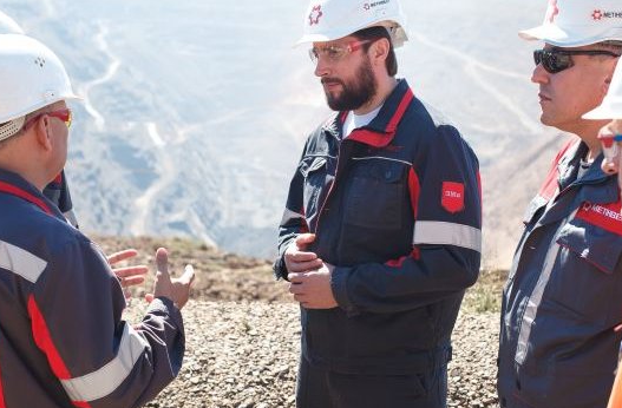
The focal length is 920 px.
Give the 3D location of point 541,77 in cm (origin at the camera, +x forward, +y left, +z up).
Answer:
(350, -87, 48)

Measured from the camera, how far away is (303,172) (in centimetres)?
418

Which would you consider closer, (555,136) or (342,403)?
(342,403)

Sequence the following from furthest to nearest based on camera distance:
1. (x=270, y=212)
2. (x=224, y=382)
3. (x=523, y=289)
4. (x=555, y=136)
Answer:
1. (x=270, y=212)
2. (x=555, y=136)
3. (x=224, y=382)
4. (x=523, y=289)

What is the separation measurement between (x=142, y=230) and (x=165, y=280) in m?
63.1

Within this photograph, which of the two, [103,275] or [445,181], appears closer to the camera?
[103,275]

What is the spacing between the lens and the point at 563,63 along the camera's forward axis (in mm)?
3412

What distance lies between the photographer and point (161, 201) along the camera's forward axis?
74474 millimetres

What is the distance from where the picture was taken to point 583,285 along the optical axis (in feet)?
10.1

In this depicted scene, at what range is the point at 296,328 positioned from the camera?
6.73 metres

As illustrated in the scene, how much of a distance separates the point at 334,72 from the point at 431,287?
1017 mm

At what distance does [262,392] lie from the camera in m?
5.69

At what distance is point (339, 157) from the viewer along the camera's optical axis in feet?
12.7

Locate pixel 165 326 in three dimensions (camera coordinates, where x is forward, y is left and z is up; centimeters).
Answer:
(303, 48, -40)

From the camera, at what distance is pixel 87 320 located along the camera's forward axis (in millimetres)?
2686

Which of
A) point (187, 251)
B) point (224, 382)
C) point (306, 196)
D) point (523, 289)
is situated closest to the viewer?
point (523, 289)

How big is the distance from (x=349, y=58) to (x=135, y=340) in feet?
5.59

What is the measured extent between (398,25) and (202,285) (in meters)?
8.70

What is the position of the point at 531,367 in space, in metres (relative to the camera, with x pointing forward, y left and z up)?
(3.18, -0.76, -0.56)

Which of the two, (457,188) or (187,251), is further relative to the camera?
(187,251)

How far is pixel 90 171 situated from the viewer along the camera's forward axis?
72.5m

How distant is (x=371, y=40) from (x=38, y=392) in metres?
2.07

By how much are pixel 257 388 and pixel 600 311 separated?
3072mm
